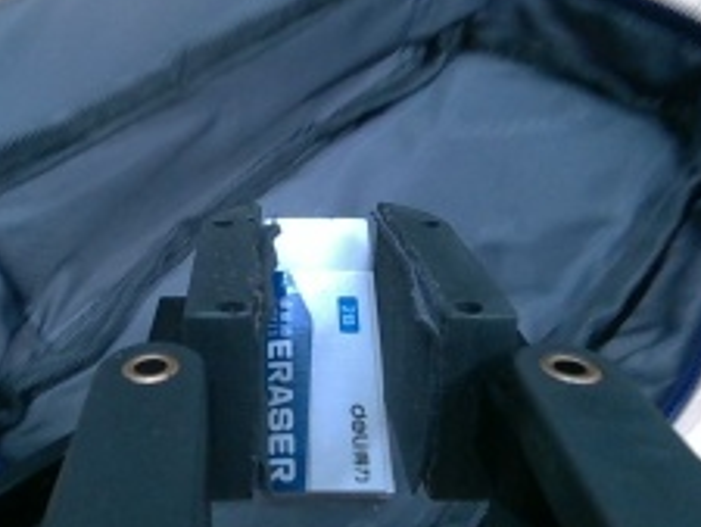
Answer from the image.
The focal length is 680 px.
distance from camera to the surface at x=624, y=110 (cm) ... 22.1
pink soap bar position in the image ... not found
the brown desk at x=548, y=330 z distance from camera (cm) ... no brown desk in this image
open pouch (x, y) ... x=587, y=145
